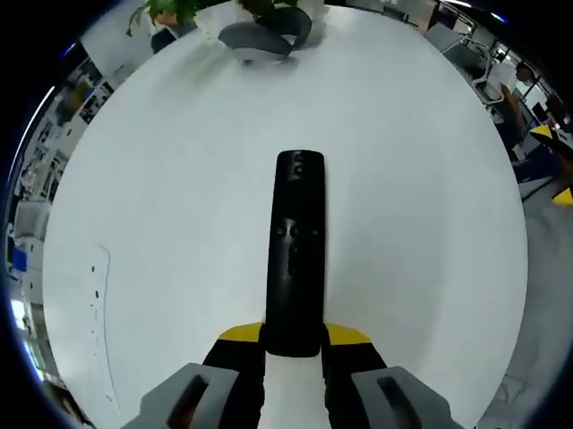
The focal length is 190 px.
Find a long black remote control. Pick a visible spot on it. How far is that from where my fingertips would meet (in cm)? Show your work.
Where the fingertips would meet: pixel (292, 302), depth ≈ 12.4 cm
Long black remote control: pixel (291, 332), depth ≈ 10.1 cm
Forward = object depth − fingertip depth = 10.1 − 12.4 = -2.3 cm
Right of the fingertips ≈ -0.1 cm
Down from the fingertips ≈ 1.1 cm
Distance = √(forward² + right² + down²) = √((-2.3)² + (-0.1)² + 1.1²) = 2.6 cm
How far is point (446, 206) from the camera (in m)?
0.140
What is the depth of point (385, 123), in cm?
16.4
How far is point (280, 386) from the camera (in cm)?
11.0
